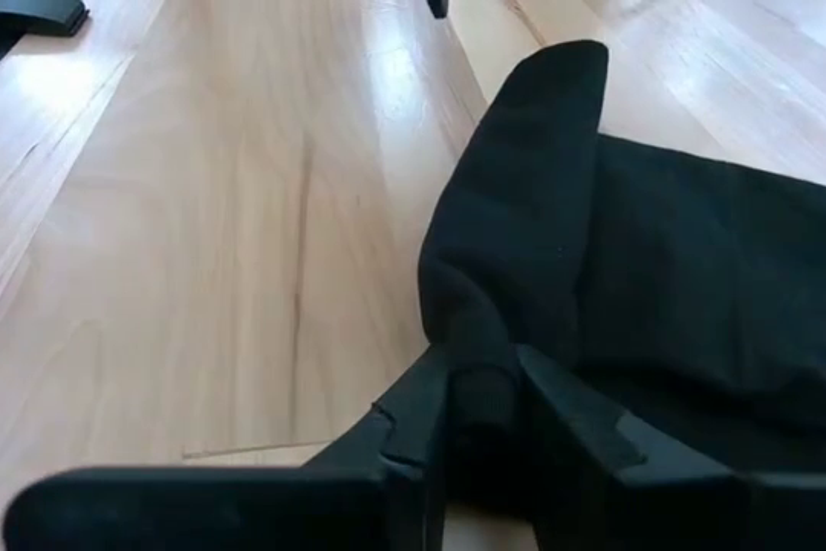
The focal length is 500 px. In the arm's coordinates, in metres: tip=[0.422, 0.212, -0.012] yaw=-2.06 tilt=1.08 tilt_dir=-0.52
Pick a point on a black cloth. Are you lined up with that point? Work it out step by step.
Black cloth: pixel (479, 381)
Where the gripper would land if lowered straight down: (482, 362)
Offset right in the image ≈ -0.003 m
Offset up in the image ≈ -0.013 m
Image right, in the arm's axes = (cos(yaw), sin(yaw)) = (cos(-2.06), sin(-2.06)) = (-0.470, -0.883)
Image up, in the arm's axes = (-sin(yaw), cos(yaw)) = (0.883, -0.470)
Move = offset right × image right + offset up × image up = -0.003 × (-0.470, -0.883) + (-0.013) × (0.883, -0.470) = (-0.010, 0.009) m
Goal = tip + move = (0.422, 0.212) + (-0.010, 0.009) = (0.412, 0.221) m
Distance to move = √((-0.010)² + 0.009²) = 0.013 m
Lined up (within 0.02 m)? 0.013 < 0.02, so yes
